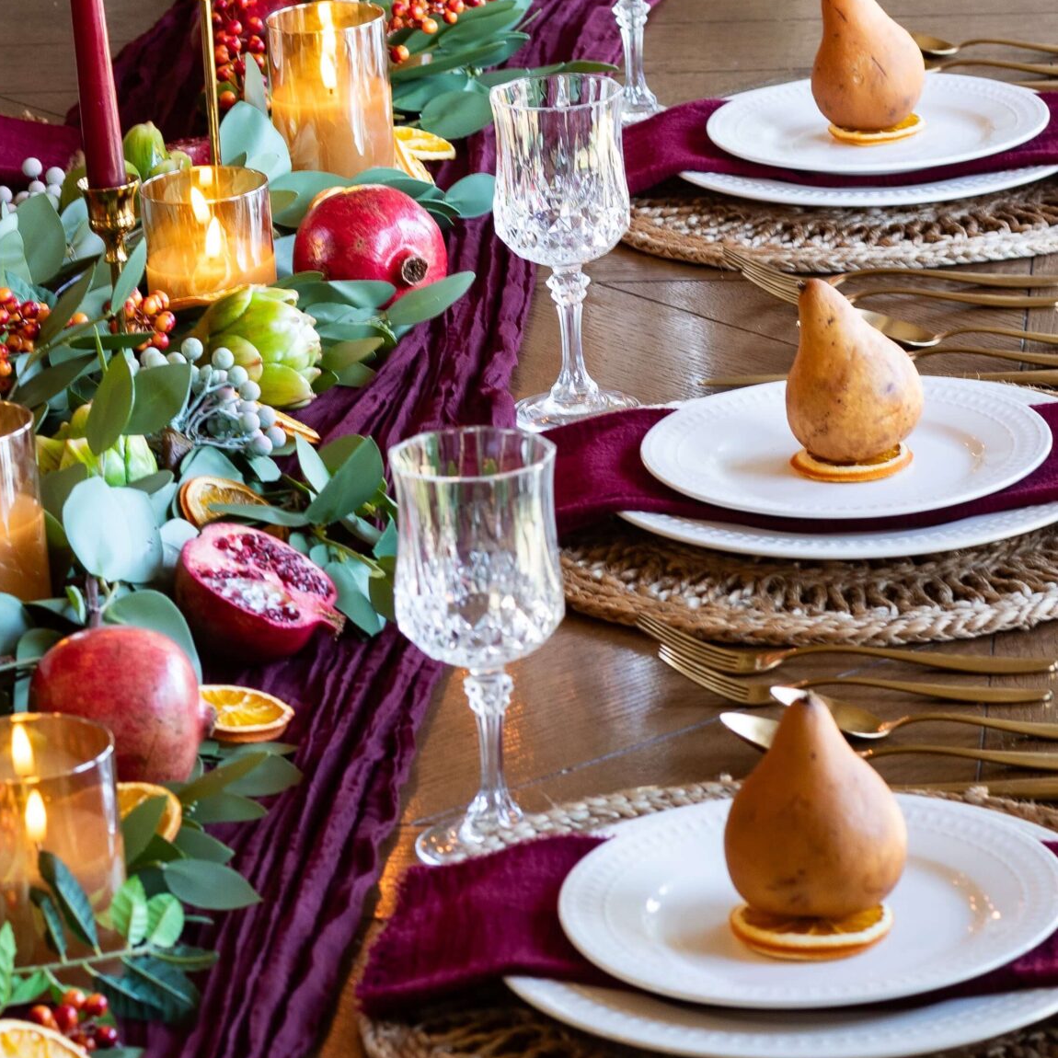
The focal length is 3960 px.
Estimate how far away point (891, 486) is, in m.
1.96
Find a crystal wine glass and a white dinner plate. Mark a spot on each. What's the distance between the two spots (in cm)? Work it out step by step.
Crystal wine glass: pixel (479, 594), depth ≈ 164.2 cm
White dinner plate: pixel (766, 481), depth ≈ 198.3 cm
Gap in the image plane ≈ 16.6 cm
Depth gap = 198.3 − 164.2 = 34.1 cm
Straight-line distance = √(gap in the image plane² + depth gap²) = √(16.6² + 34.1²) = 37.9 cm
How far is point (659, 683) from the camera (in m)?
1.82
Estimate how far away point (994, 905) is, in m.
1.54
